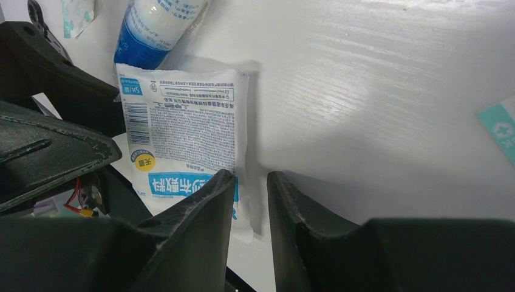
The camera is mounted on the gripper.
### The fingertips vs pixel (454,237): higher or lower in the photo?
Higher

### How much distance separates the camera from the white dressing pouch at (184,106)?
Roughly 151 mm

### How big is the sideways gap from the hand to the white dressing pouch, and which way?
Left 38 mm

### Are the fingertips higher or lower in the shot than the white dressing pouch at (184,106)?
Lower

